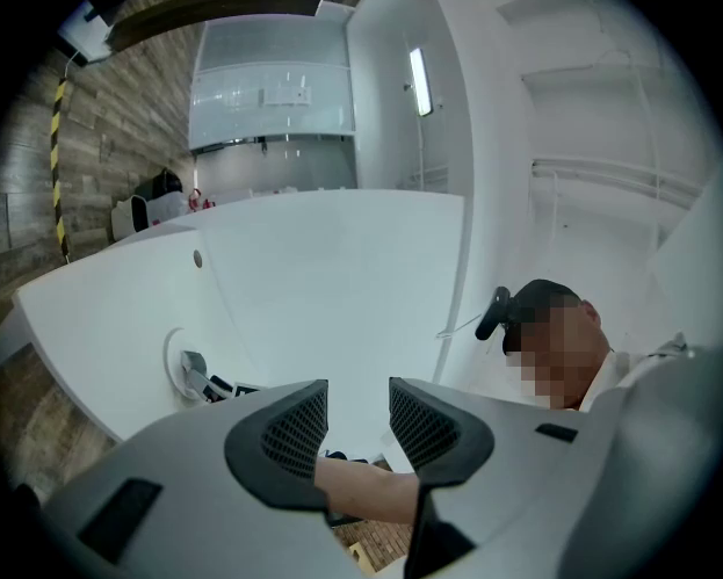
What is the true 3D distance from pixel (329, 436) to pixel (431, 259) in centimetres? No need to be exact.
Approximately 175 centimetres.
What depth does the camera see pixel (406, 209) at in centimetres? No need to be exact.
Somewhere near 88 centimetres.
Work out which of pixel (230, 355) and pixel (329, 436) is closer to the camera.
Closer: pixel (230, 355)
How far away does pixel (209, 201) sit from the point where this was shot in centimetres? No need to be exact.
Pixel (209, 201) sits about 147 centimetres away.
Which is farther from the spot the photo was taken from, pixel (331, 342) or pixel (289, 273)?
That would be pixel (331, 342).
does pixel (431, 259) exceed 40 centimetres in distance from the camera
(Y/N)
Y
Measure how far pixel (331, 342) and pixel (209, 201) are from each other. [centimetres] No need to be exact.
It comes to 205 centimetres.
